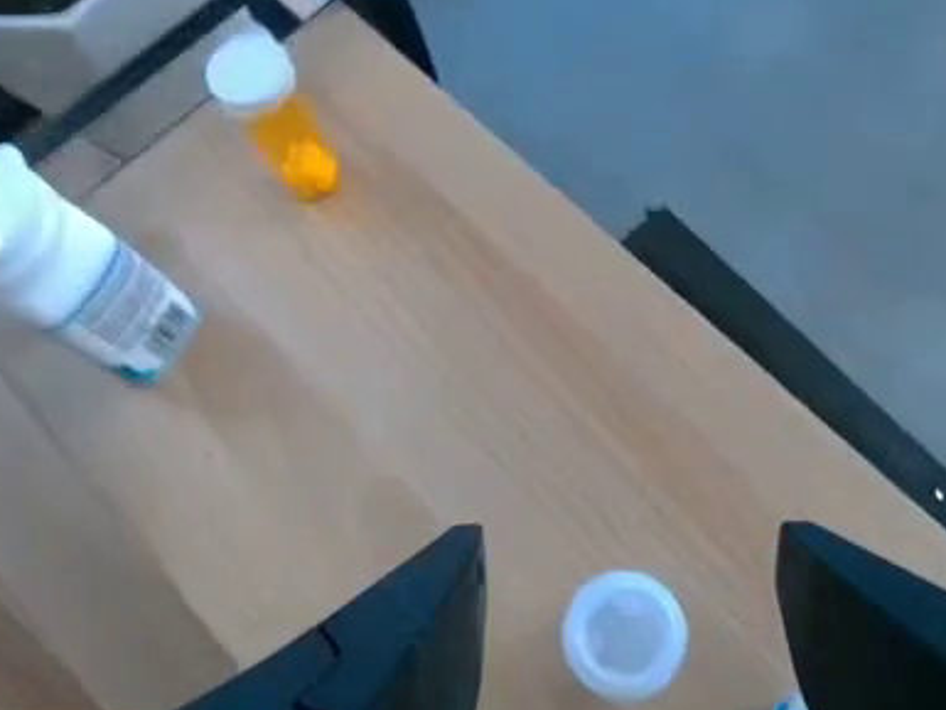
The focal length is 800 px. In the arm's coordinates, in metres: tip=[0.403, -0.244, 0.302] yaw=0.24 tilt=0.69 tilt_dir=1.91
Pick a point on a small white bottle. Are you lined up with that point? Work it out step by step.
Small white bottle: pixel (625, 637)
Going straight down, the gripper lands at: (644, 616)
Error right in the picture ≈ -0.005 m
Error up in the picture ≈ -0.005 m
Picture right, in the arm's axes = (cos(yaw), sin(yaw)) = (cos(0.24), sin(0.24)) = (0.971, 0.238)
Picture up, in the arm's axes = (-sin(yaw), cos(yaw)) = (-0.238, 0.971)
Move = error right · picture right + error up · picture up = -0.005 · (0.971, 0.238) + (-0.005) · (-0.238, 0.971) = (-0.004, -0.006) m
New position = tip + move = (0.403, -0.244) + (-0.004, -0.006) = (0.399, -0.250) m
Distance to move = √((-0.004)² + (-0.006)²) = 0.007 m
Lined up (within 0.02 m)? 0.007 < 0.02, so yes
